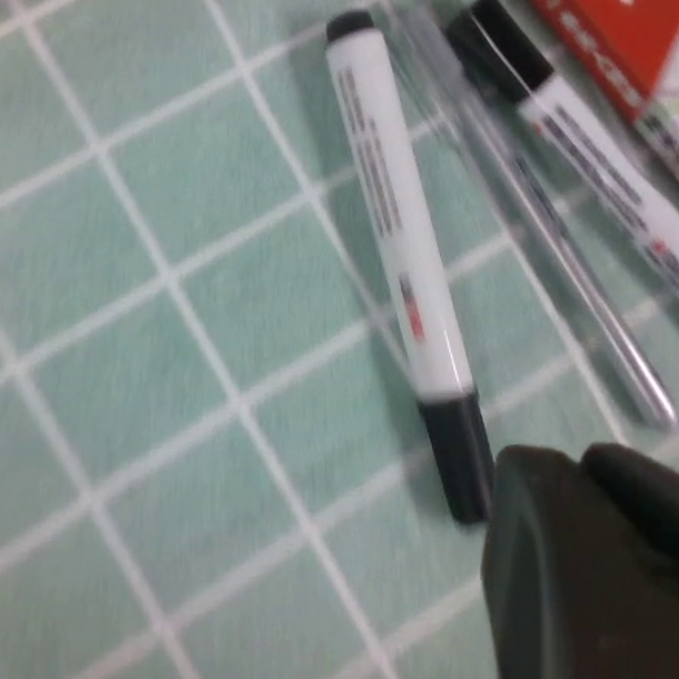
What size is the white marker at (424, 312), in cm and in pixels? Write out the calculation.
Real span ~ 13.4 cm
Endpoints: (347, 14), (479, 521)
Span in pixels = sqrt((479 - 347)**2 + (521 - 14)**2) = 524 px
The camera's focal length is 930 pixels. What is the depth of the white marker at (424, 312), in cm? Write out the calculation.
Distance from the camera = focal length * real span / span in pixels = 930 * 13.4 / 524 = 23.8 cm
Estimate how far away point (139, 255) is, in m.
0.23
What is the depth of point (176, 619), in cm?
22.3
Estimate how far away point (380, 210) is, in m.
0.24
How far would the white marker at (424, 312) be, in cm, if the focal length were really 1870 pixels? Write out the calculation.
Distance from the camera = focal length * real span / span in pixels = 1870 * 13.4 / 524 = 47.8 cm
